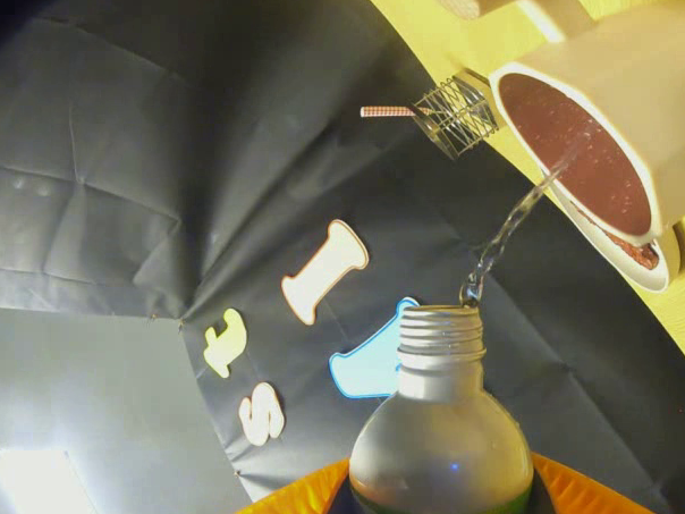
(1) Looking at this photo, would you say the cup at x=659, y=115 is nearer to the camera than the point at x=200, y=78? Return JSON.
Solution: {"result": true}
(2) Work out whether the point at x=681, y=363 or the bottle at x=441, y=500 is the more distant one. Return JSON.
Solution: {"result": "point at x=681, y=363"}
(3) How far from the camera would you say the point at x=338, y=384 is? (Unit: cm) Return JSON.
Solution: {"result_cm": 83.2}
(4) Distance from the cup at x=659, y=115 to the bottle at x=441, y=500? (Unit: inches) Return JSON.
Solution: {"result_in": 5.3}
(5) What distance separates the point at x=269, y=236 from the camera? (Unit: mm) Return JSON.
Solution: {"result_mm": 1145}
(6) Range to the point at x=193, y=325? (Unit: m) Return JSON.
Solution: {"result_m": 1.453}
